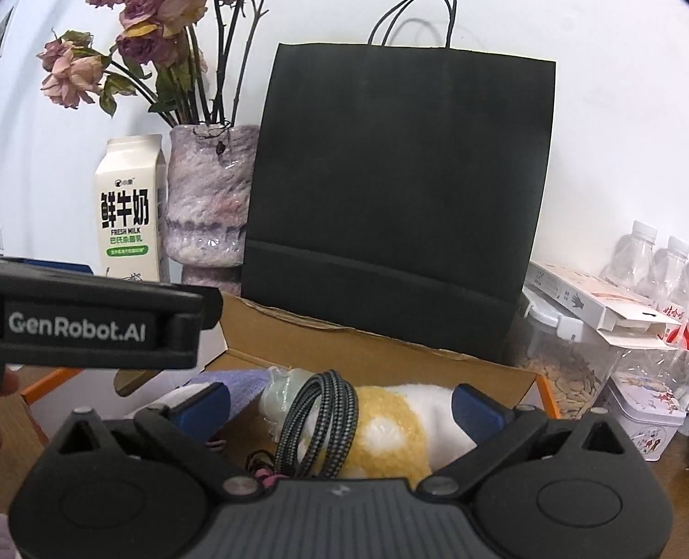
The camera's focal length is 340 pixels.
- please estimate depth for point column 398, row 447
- 13.8 centimetres
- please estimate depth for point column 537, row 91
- 19.4 centimetres
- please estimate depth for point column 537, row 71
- 18.9 centimetres
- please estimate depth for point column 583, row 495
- 4.1 centimetres
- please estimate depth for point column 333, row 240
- 29.2 centimetres
